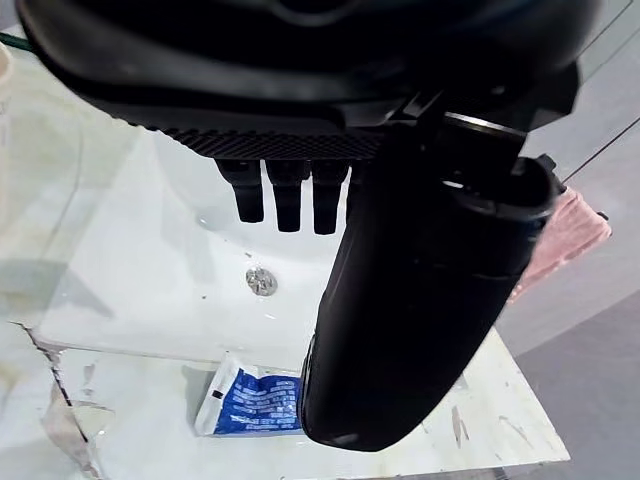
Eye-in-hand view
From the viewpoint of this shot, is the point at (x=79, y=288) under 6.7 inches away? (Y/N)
N
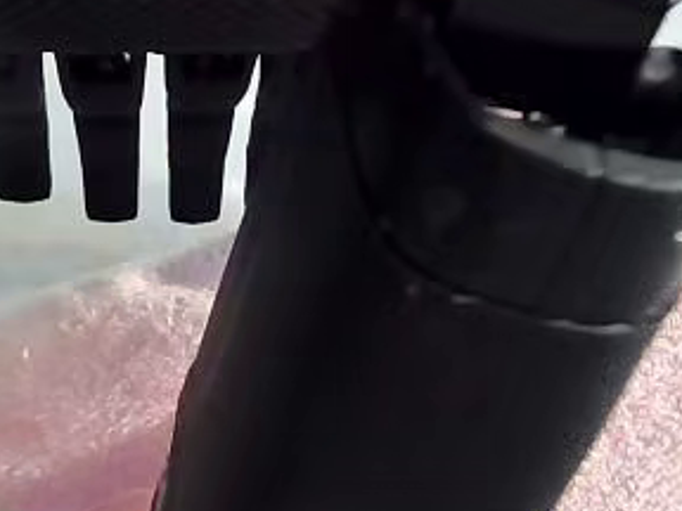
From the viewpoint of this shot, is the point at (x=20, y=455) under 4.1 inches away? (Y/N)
N
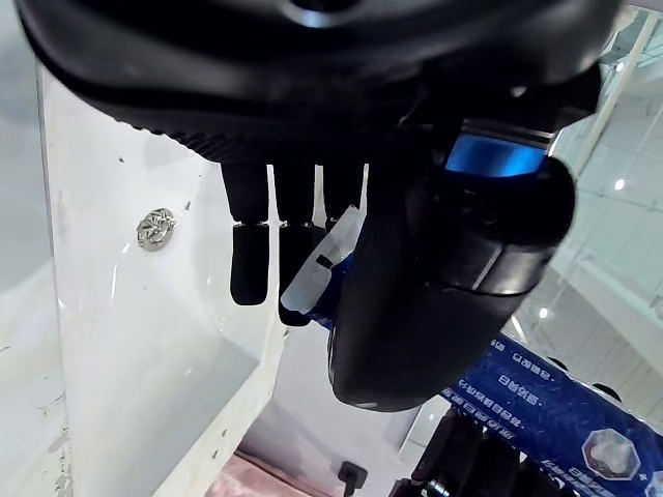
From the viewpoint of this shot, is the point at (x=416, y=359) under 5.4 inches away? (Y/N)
Y
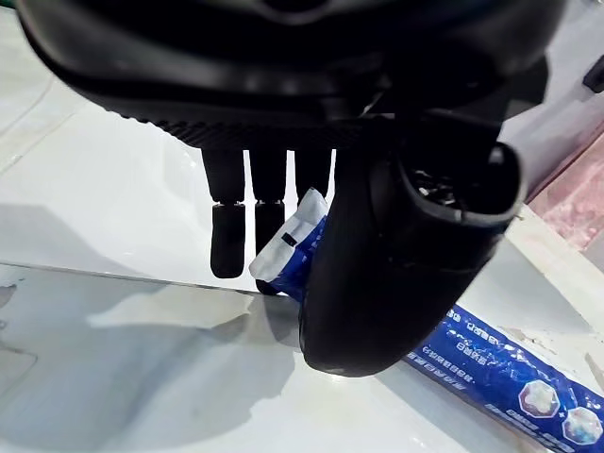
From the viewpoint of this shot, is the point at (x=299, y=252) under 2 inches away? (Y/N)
N
